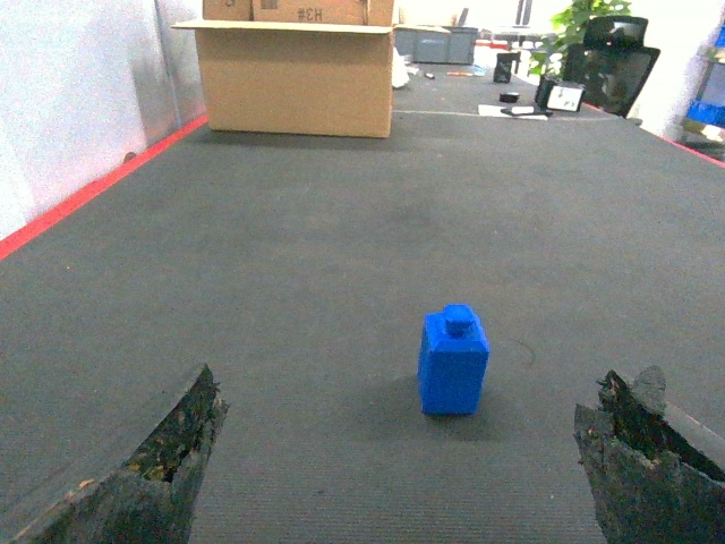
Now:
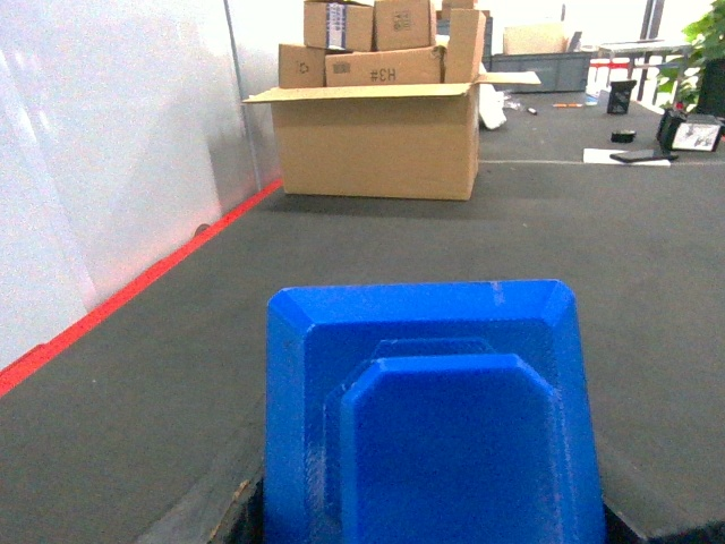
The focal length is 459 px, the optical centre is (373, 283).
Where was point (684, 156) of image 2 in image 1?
[557, 114]
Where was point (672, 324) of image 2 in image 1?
[559, 214]
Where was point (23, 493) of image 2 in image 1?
[34, 341]
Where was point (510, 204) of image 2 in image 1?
[424, 142]
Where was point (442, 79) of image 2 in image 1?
[365, 23]
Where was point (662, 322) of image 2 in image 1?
[551, 213]
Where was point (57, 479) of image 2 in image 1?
[65, 330]
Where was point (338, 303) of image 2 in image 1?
moved
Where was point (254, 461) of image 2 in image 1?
on the gripper
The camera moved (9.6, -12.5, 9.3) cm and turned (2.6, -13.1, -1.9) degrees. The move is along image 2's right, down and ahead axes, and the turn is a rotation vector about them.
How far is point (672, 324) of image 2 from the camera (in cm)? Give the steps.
Match in image 1: (559, 214)
Lens distortion: small
Corrected for the turn = (559, 214) rotated by (-2.6, 13.1, 1.9) degrees = (697, 236)
Parallax in y = 236 - 324 = -88 px
Pixels from centre = 236 - 283 = -47 px
Depth = (focal length × move down - pixels from centre × move ahead) / parallax = (459 × (-12.5) - (-47) × 9.3) / (-88) = (-5737.5 - (-437.1)) / (-88) = -5300.4 / (-88) = 60.2 cm
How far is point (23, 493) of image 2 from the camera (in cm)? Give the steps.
Match in image 1: (34, 341)
Lens distortion: small
Corrected for the turn = (34, 341) rotated by (-2.6, 13.1, 1.9) degrees = (172, 345)
Parallax in x = 172 - 23 = 149 px
Pixels from centre = 172 - 373 = -201 px
Depth = (focal length × move right - pixels from centre × move ahead) / parallax = (459 × 9.6 - (-201) × 9.3) / 149 = (4406.4 - (-1869.3)) / 149 = 6275.7 / 149 = 42.1 cm
